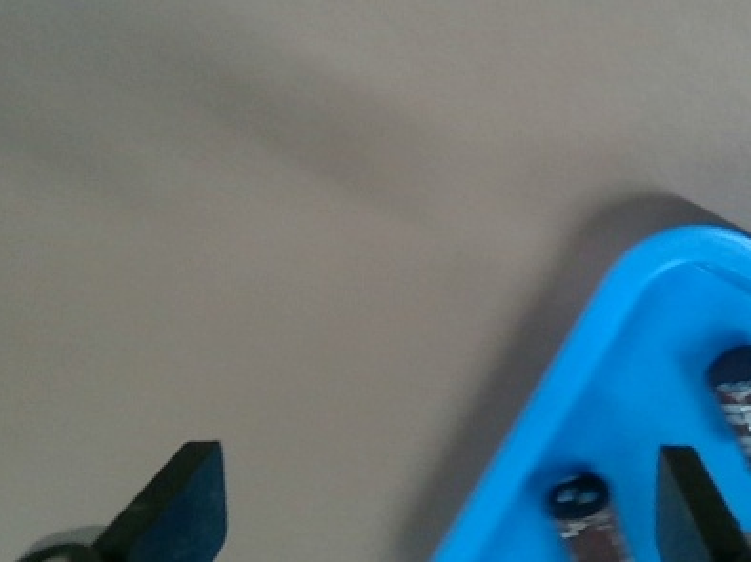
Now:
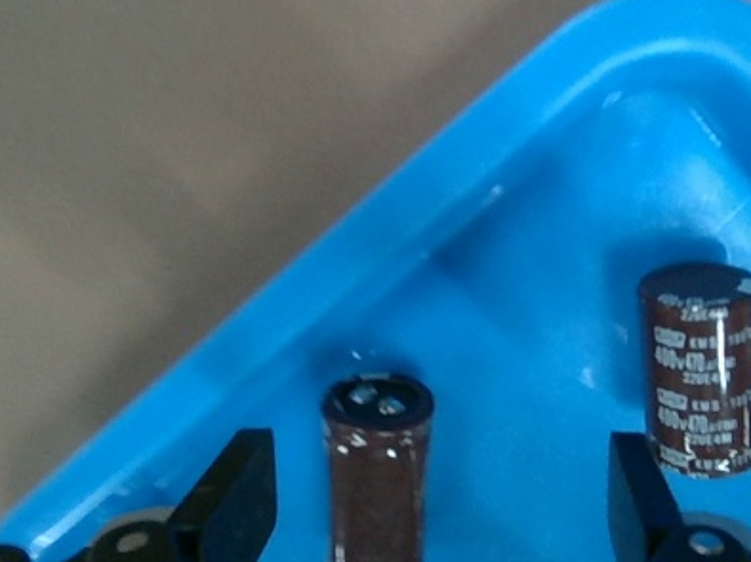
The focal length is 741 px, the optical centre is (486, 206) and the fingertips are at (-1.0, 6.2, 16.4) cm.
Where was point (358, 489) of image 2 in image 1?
[588, 554]
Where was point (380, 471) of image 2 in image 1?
[595, 541]
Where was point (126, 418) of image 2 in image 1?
[440, 559]
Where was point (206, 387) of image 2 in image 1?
[480, 523]
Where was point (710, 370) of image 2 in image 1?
out of view
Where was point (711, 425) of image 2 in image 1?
out of view
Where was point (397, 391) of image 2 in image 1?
[587, 486]
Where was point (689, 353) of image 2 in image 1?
[747, 414]
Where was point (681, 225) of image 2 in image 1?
[718, 331]
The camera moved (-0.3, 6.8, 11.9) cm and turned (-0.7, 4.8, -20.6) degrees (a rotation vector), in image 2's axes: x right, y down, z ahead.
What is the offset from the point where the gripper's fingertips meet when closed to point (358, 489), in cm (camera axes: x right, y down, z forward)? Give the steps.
Same point in image 1: (588, 554)
Lens distortion: small
Without the rotation = (588, 554) rotated by (0.7, -4.8, 20.6) degrees = (400, 545)
Disparity in y = 545 − 489 = 56 px
Pixels from centre = 545 − 206 = 339 px
Depth = (focal length × move down − pixels from centre × move ahead) / disparity = (741 × 6.8 − 339 × 11.9) / 56 = (5038.8 − 4034.1) / 56 = 1004.7 / 56 = 17.9 cm
Right of the camera = (x − centre x) × depth / focal length = (358 − 486) × 17.9 / 741 = -3.1 cm
Down from the camera = (y − centre y) × depth / focal length = (489 − 206) × 17.9 / 741 = 6.8 cm
From the fingertips = (right, down, depth) − fingertips = (-3.1, 6.8, 17.9) − (-1.0, 6.2, 16.4) = (-2.1, 0.6, 1.5) cm
Between the fingers? no
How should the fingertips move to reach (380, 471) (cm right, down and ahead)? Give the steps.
Same point in image 1: (595, 541)
Lens distortion: small
Without the rotation = (595, 541) rotated by (0.7, -4.8, 20.6) degrees = (411, 535)
Disparity in y = 535 − 471 = 64 px
Pixels from centre = 535 − 206 = 329 px
Depth = (focal length × move down − pixels from centre × move ahead) / disparity = (741 × 6.8 − 329 × 11.9) / 64 = (5038.8 − 3915.1) / 64 = 1123.7 / 64 = 17.6 cm
Right of the camera = (x − centre x) × depth / focal length = (380 − 486) × 17.6 / 741 = -2.5 cm
Down from the camera = (y − centre y) × depth / focal length = (471 − 206) × 17.6 / 741 = 6.3 cm
From the fingertips = (right, down, depth) − fingertips = (-2.5, 6.3, 17.6) − (-1.0, 6.2, 16.4) = (-1.5, 0.1, 1.2) cm
Between the fingers? maybe
